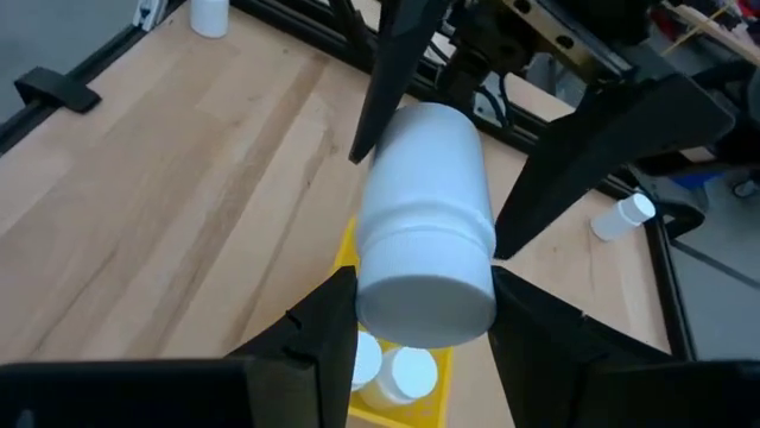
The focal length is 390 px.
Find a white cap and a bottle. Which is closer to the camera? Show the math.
White cap: at (637, 207), depth ≈ 48.9 cm
Bottle: at (405, 382), depth ≈ 26.3 cm
Comparison: 26.3 < 48.9
Answer: bottle
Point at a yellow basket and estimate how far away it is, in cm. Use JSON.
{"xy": [425, 406], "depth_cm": 28.5}
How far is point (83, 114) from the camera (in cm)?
34.8
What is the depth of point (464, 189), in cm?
10.1
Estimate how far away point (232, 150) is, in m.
0.39
